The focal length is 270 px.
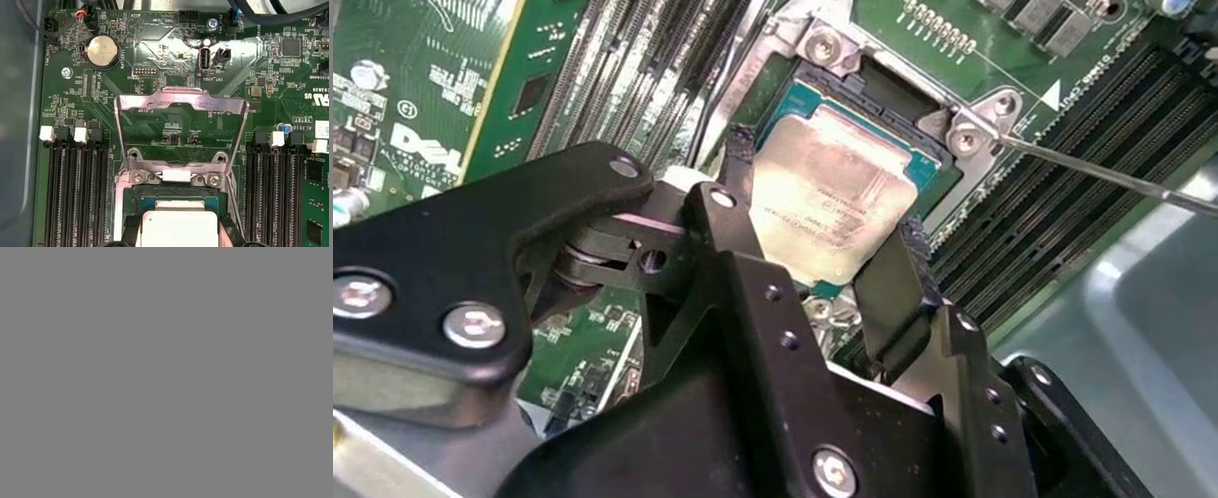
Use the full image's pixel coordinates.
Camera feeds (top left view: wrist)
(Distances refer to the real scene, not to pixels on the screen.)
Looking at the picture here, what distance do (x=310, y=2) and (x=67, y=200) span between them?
0.215 m

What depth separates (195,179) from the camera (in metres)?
0.165

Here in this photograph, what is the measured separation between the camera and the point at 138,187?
0.161 metres

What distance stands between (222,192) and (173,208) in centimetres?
3.6

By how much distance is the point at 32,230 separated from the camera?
16.9 cm

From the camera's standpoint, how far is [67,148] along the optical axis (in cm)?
16.4

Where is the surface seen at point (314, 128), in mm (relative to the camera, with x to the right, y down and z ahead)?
(96, 3, 170)

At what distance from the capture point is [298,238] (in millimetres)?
162

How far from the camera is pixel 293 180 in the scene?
16.3cm

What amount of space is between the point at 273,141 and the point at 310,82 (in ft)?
0.174

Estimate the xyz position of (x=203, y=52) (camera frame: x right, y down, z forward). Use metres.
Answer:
(0.024, -0.044, 0.163)

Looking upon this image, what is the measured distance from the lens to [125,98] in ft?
0.397

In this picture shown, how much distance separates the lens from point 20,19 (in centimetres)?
15.0

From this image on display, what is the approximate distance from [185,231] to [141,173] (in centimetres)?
4.2
